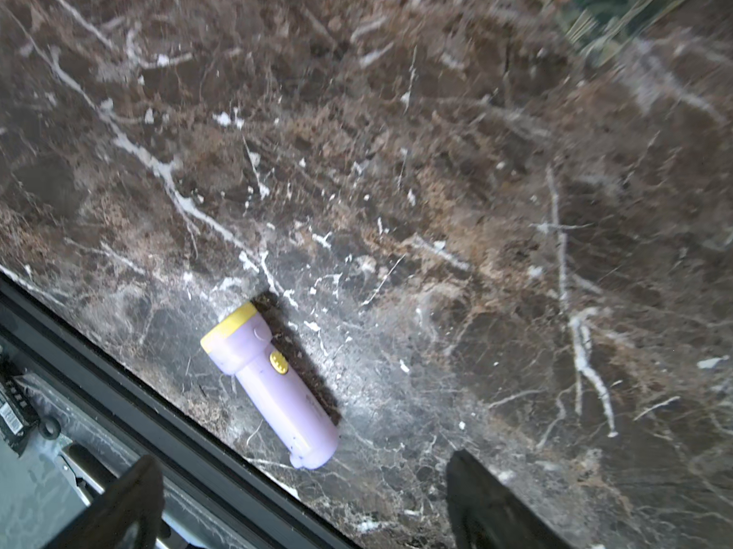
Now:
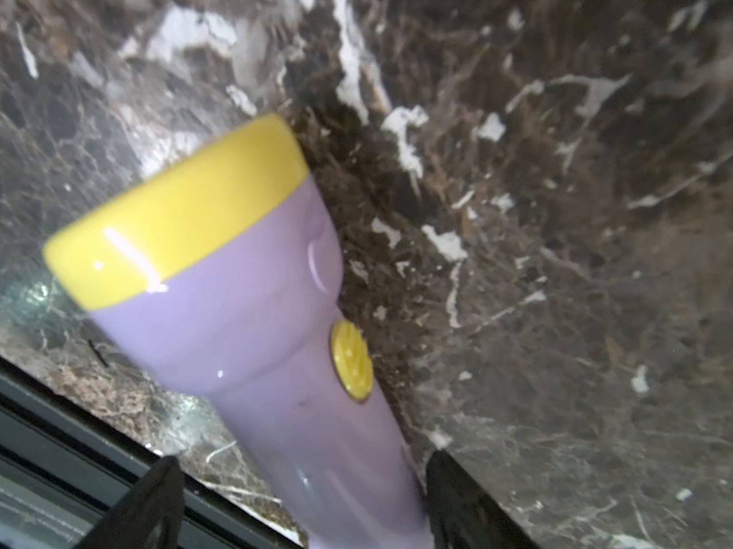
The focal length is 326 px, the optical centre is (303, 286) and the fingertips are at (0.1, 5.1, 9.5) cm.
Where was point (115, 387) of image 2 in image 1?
[208, 406]
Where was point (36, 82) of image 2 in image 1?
[190, 300]
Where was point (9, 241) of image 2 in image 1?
[176, 349]
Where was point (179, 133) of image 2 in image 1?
[228, 307]
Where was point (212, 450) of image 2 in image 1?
[248, 436]
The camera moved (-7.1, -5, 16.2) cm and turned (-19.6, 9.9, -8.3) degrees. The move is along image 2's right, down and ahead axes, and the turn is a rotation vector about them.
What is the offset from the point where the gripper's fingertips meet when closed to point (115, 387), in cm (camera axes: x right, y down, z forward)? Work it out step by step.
In image 1: (208, 406)
Lens distortion: small, but non-square pixels can throw off triangulation
Depth by eye ≈ 11.6 cm
Right of the camera ≈ -6.7 cm
Down from the camera ≈ 3.4 cm
Offset = (right, down, depth) − fingertips = (-6.7, 3.4, 11.6) − (0.1, 5.1, 9.5) = (-6.8, -1.7, 2.1) cm
Between the fingers? no
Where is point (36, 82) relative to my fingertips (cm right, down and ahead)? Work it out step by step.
In image 1: (190, 300)
Lens distortion: small
Without the rotation = (190, 300) rotated by (19.6, -9.9, 8.3) degrees = (121, 158)
Parallax in x = 121 − 36 = 85 px
Pixels from centre = 121 − 303 = -182 px
Depth = (focal length × move right − pixels from centre × move ahead) / parallax = (326 × (-7.1) − (-182) × 16.2) / 85 = (-2314.6 − (-2948.4)) / 85 = 633.8 / 85 = 7.5 cm
Right of the camera ≈ -6.2 cm
Down from the camera ≈ -4.4 cm
Offset = (right, down, depth) − fingertips = (-6.2, -4.4, 7.5) − (0.1, 5.1, 9.5) = (-6.3, -9.5, -2.0) cm
Between the fingers? no
